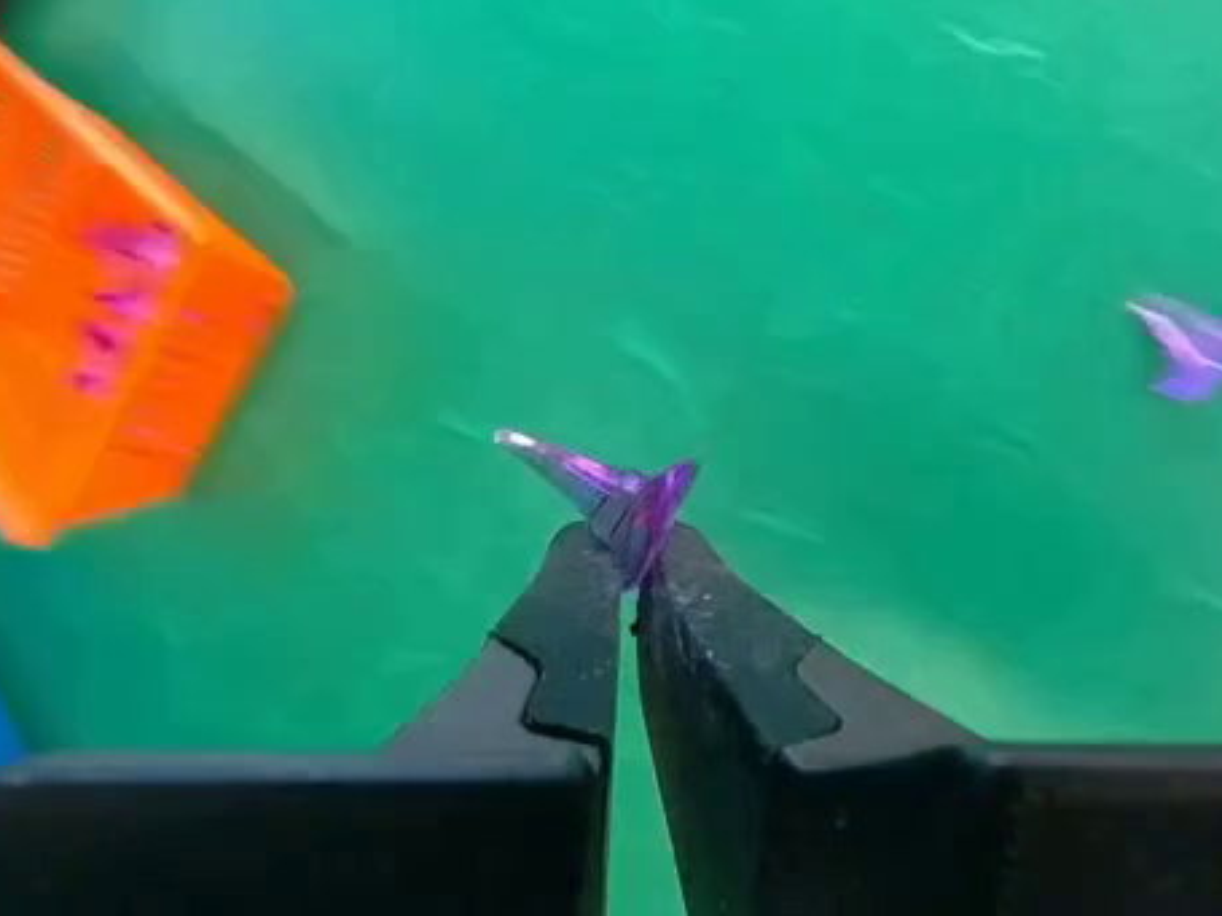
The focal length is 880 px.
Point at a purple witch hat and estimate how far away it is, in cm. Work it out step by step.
Location: (1207, 342)
Edges: (1163, 394), (1197, 309)
Size in the image = √((1197 − 1163)² + (394 − 309)²) = 92 px
Real size ≈ 1.9 cm
Depth = focal length × real size / size in the image = 880 × 1.9 / 92 = 18.2 cm
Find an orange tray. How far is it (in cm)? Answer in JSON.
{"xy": [57, 307], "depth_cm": 34.0}
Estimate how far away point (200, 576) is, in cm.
30.5
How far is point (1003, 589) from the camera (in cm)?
19.9
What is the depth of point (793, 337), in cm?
22.3
